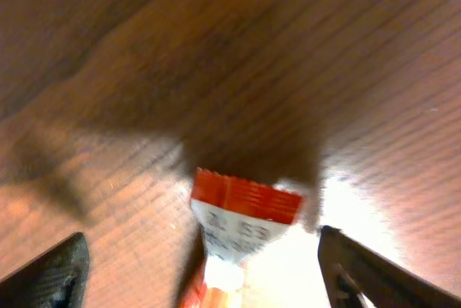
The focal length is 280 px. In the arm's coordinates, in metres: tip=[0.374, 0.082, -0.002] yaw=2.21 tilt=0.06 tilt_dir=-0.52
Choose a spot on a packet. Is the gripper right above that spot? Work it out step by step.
Packet: at (245, 212)
Spot straight below the gripper: (199, 235)
Offset right in the picture ≈ 0.013 m
Offset up in the picture ≈ 0.026 m
Picture right, in the arm's axes = (cos(yaw), sin(yaw)) = (cos(2.21), sin(2.21)) = (-0.597, 0.803)
Picture up, in the arm's axes = (-sin(yaw), cos(yaw)) = (-0.803, -0.597)
Move = offset right * picture right + offset up * picture up = 0.013 * (-0.597, 0.803) + 0.026 * (-0.803, -0.597) = (-0.029, -0.005) m
Target = tip + move = (0.374, 0.082) + (-0.029, -0.005) = (0.345, 0.077) m
Length of the move = sqrt((-0.029)^2 + (-0.005)^2) = 0.029 m
Lined up (within 0.02 m)? 0.029 >= 0.02, so no
